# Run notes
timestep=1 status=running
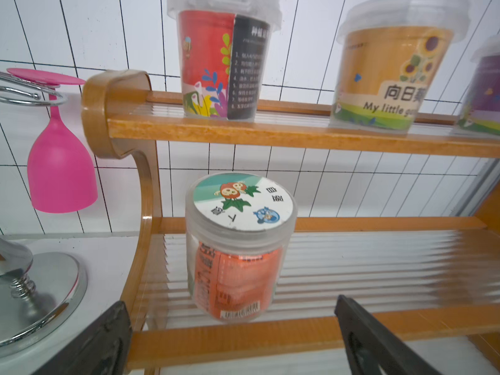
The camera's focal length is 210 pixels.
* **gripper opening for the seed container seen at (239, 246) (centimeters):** 7.1
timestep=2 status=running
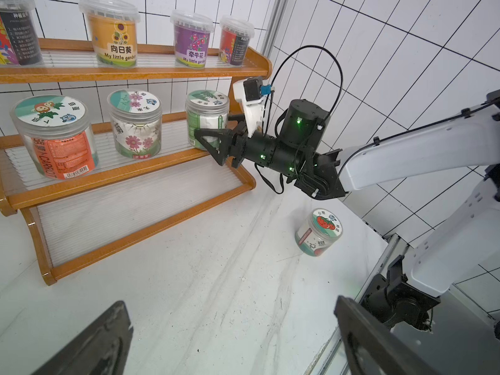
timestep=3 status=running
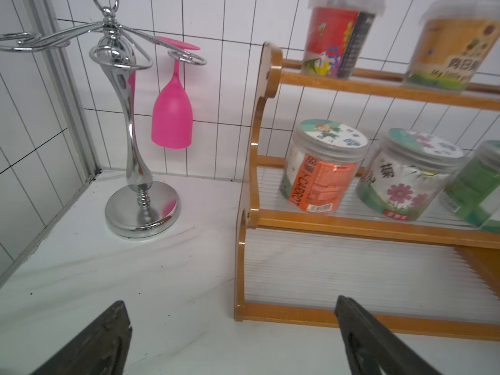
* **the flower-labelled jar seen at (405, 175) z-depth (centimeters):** 23.3
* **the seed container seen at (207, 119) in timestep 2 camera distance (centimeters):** 37.0
